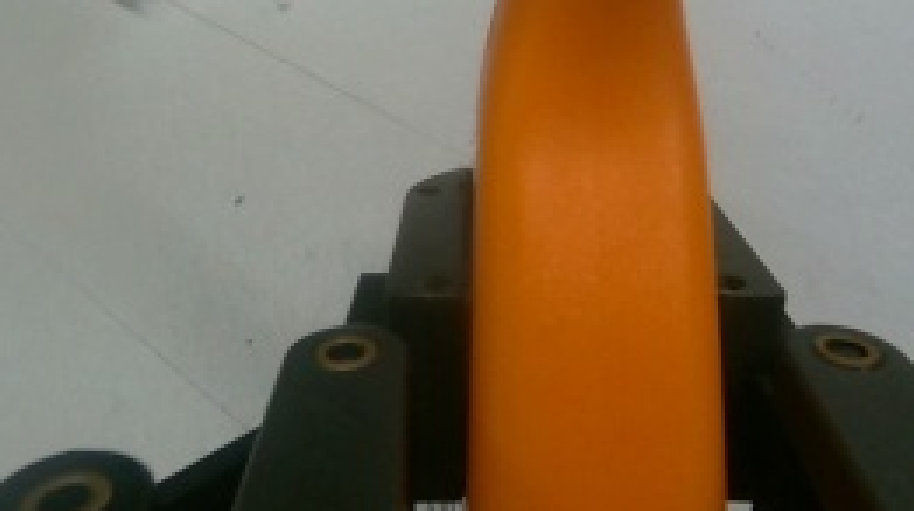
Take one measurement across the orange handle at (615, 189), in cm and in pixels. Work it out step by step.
Physical size ≈ 2.3 cm
Edges: (478, 189), (705, 189)
Apparent size = 705 - 478 = 227 px
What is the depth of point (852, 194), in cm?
19.8
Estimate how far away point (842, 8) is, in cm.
23.9
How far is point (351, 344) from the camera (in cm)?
7.5
